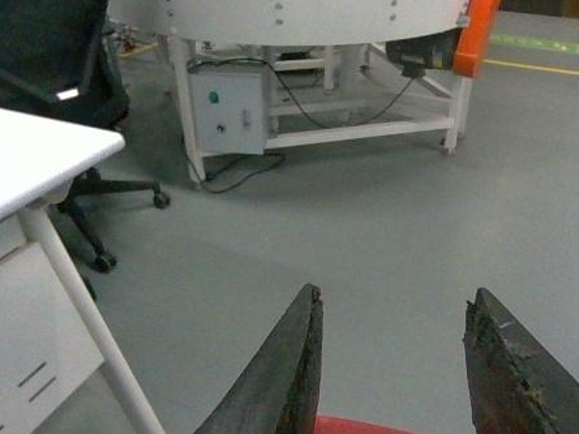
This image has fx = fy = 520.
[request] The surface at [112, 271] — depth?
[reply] ~1.74 m
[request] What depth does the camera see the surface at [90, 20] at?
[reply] ~1.50 m
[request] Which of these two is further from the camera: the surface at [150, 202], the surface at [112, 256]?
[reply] The surface at [150, 202]
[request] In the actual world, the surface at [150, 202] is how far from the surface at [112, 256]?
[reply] ~0.36 m
